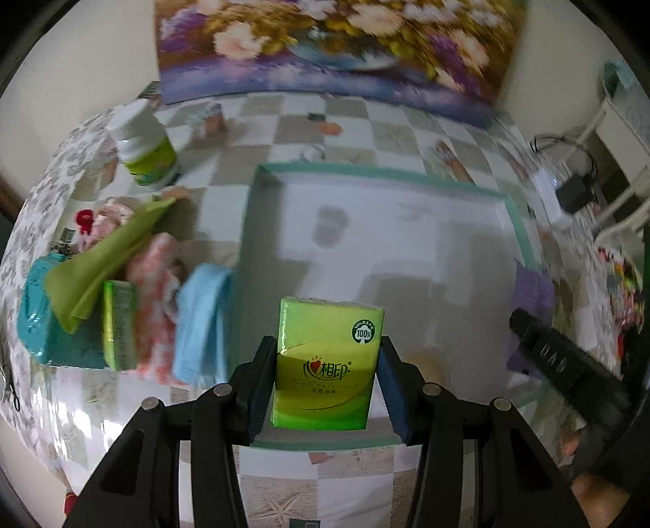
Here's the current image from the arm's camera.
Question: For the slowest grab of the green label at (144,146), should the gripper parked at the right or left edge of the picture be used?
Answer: right

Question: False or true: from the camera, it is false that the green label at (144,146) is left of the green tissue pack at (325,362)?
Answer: false

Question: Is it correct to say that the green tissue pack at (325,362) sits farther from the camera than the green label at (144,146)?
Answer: no

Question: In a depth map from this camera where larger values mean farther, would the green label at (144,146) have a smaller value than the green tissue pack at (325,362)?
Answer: no

